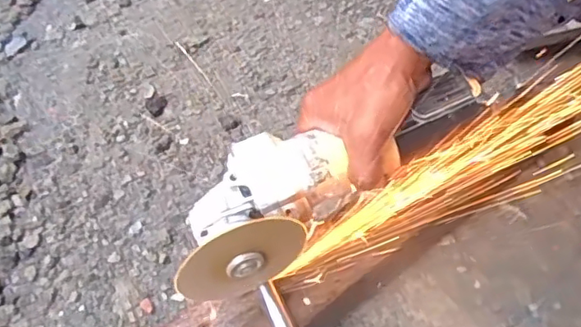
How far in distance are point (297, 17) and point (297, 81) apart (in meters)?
0.146

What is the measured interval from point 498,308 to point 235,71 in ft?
1.490

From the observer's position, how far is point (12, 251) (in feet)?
2.016

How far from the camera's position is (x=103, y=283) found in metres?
0.591

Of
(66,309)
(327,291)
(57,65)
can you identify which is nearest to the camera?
(327,291)

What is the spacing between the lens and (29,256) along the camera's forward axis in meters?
0.614

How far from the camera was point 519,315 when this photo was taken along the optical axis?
0.525 meters

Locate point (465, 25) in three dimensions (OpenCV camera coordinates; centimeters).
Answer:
(12.6, -10.0, 42.4)

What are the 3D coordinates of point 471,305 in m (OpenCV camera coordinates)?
(0.167, 0.130, 0.542)

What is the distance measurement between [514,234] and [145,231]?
38.0 centimetres

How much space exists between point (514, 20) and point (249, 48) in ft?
1.481

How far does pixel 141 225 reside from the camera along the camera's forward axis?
0.636 meters

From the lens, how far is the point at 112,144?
2.361 ft

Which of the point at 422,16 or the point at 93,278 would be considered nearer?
the point at 422,16

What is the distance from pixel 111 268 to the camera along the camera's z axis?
0.601m

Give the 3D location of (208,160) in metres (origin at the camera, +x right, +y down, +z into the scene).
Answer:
(-0.096, -0.003, 0.694)

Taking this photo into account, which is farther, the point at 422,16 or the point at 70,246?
the point at 70,246

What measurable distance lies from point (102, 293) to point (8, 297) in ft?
0.313

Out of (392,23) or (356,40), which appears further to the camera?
(356,40)

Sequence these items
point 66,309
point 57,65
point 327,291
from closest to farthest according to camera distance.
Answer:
point 327,291
point 66,309
point 57,65

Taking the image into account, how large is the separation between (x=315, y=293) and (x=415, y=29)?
23.2cm

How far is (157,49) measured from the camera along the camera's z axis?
33.14 inches

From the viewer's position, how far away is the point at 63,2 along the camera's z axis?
35.60 inches
